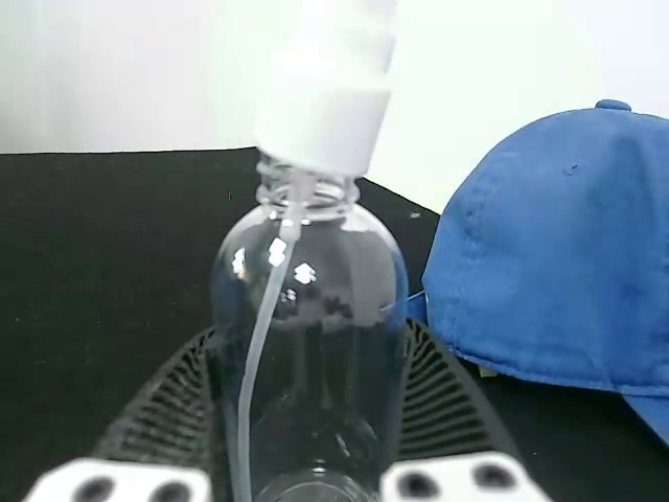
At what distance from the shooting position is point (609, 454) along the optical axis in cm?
18.0

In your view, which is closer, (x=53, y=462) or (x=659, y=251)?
(x=53, y=462)

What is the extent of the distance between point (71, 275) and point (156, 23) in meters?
0.520

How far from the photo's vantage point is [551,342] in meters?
0.198

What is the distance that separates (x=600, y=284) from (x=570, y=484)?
7.8 cm

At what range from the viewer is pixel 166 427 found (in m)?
0.090

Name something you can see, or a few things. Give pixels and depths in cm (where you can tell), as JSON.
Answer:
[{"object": "bottle", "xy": [308, 314]}, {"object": "blue cap", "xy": [553, 241], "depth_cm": 20.2}]

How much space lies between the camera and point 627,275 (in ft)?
0.627

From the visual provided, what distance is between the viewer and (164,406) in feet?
0.308

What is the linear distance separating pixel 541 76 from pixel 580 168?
0.698 feet

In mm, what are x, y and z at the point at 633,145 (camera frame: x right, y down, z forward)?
(126, -41, 196)

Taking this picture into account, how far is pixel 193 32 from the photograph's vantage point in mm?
586

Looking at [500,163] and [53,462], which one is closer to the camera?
[53,462]

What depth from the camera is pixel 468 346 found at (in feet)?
0.696

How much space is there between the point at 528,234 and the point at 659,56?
8.80 inches

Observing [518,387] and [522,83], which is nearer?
[518,387]

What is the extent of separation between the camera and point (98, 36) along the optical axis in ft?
2.296

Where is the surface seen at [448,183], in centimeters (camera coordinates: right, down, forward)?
(11.7, -6.1, 45.9)
